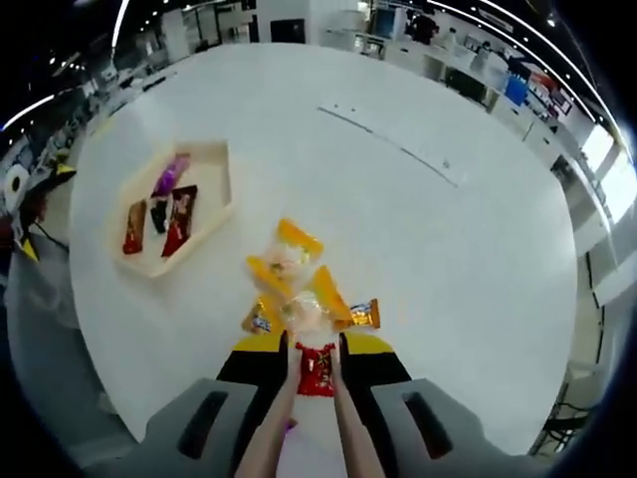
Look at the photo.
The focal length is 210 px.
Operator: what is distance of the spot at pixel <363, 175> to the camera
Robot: 26.5 centimeters
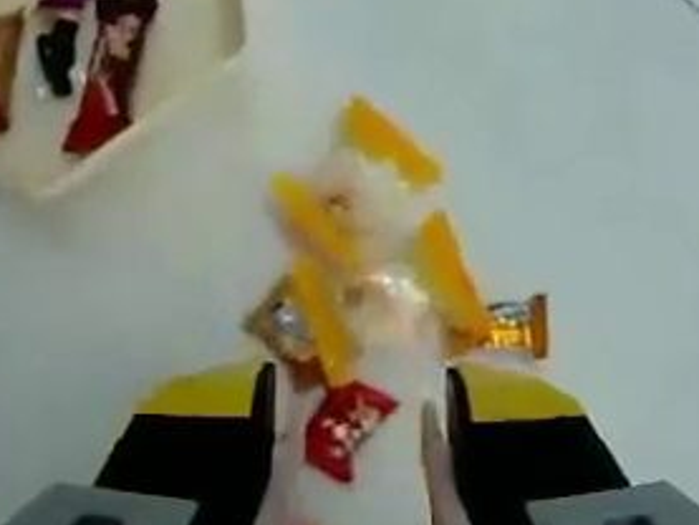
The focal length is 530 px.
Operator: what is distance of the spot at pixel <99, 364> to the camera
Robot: 21.8 centimeters
